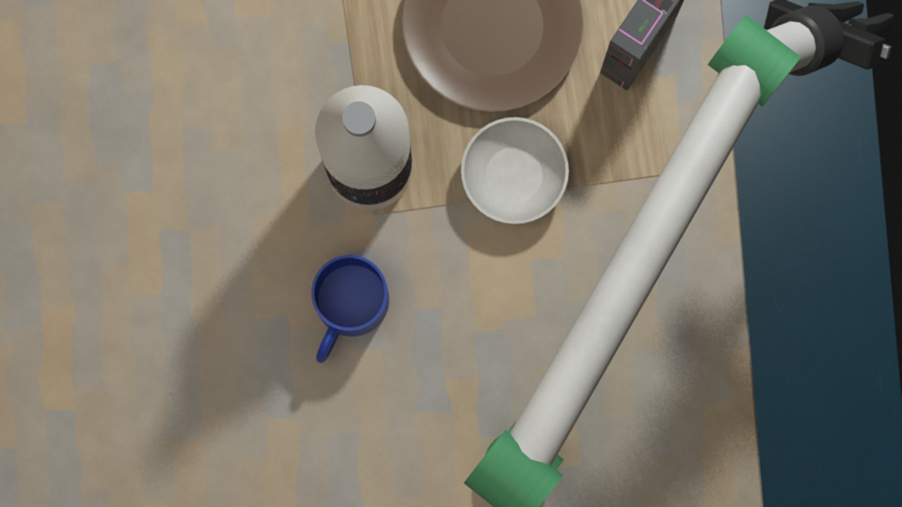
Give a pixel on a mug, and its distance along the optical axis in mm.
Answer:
(348, 299), 2528 mm

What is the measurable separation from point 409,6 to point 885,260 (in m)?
0.952

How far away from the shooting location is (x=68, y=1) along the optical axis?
8.420 ft

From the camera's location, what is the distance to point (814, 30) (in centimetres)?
216.2

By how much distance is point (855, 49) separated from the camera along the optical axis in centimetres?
219.0

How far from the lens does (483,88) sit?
2544 millimetres

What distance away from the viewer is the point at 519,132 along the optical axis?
8.313ft

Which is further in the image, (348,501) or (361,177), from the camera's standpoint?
(348,501)

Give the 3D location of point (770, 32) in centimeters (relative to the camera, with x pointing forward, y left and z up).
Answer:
(213.4, -27.6, 19.1)

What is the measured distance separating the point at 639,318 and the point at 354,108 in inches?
17.76

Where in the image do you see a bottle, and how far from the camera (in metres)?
(365, 146), 2.270 metres

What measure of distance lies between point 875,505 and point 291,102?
106.9 centimetres

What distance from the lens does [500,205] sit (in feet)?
8.310

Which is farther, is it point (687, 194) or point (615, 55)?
point (615, 55)

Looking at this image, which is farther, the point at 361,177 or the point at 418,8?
the point at 418,8

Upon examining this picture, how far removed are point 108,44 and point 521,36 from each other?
42.8 centimetres

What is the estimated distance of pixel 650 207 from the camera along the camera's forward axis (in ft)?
6.764

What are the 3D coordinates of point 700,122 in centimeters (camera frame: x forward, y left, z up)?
(208.6, -21.1, 11.0)

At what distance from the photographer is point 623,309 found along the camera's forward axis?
6.664 ft
